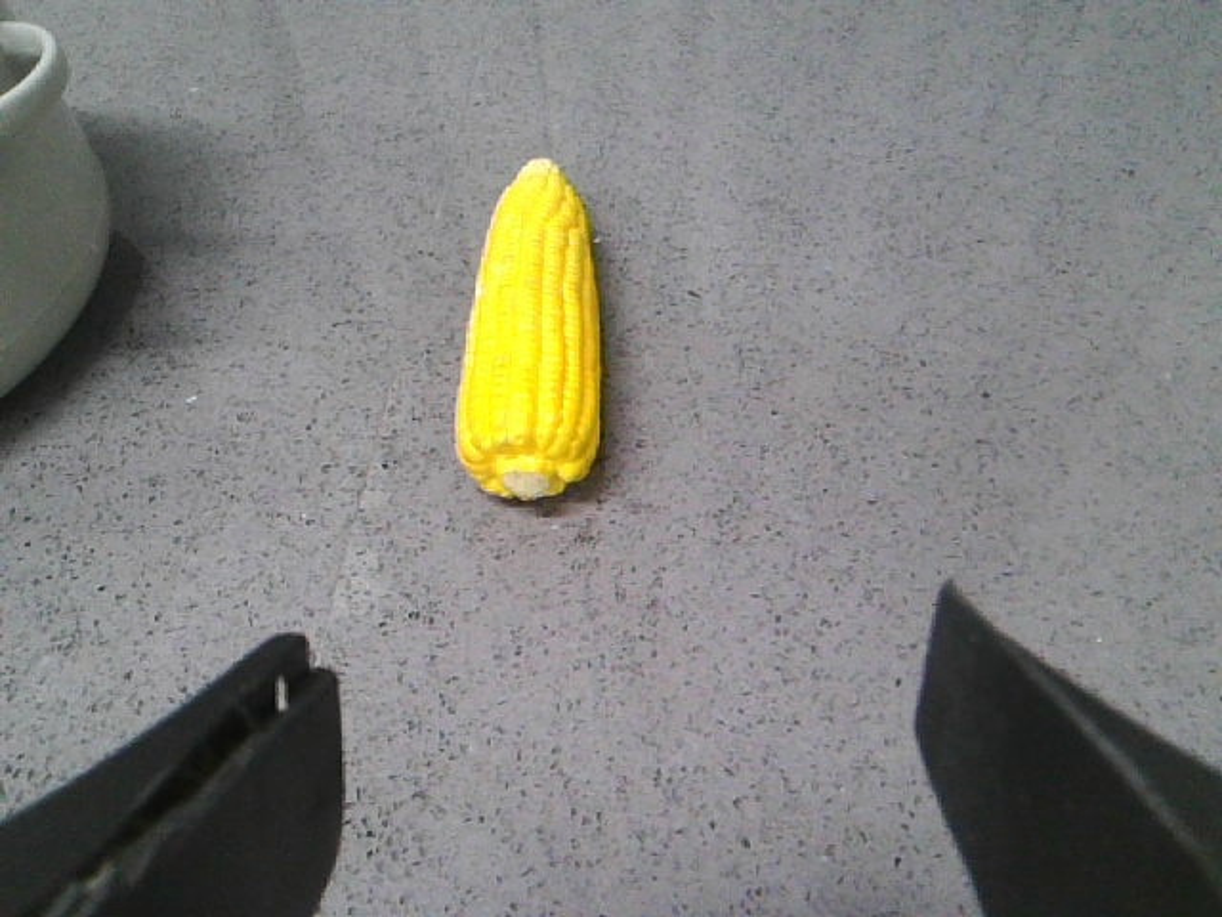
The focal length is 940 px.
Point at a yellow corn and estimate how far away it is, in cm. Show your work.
Location: (531, 363)
Edges: (468, 327), (597, 331)
Apparent size = √((597 − 468)² + (331 − 327)²) = 129 px
True size ≈ 4.8 cm
Distance = focal length × true size ÷ apparent size = 940 × 4.8 ÷ 129 = 35.0 cm
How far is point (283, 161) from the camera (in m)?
0.486
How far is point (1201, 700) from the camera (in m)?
0.293
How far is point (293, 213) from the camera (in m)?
0.458
